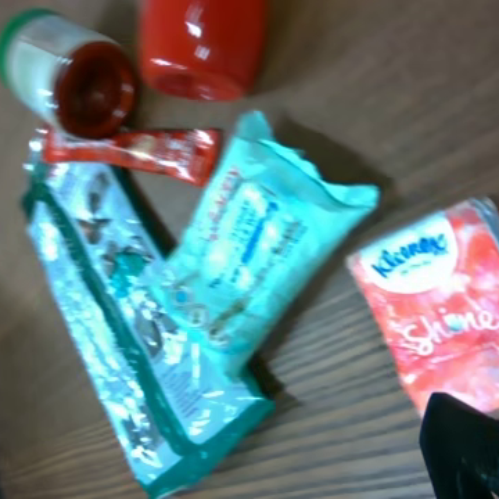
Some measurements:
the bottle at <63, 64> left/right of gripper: Left
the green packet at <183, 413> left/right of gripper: Left
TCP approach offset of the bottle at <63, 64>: 8.1in
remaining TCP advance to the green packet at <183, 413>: 5.3in
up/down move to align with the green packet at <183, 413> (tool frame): 5.3in down
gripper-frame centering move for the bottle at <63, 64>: 3.3in left, 2.4in up
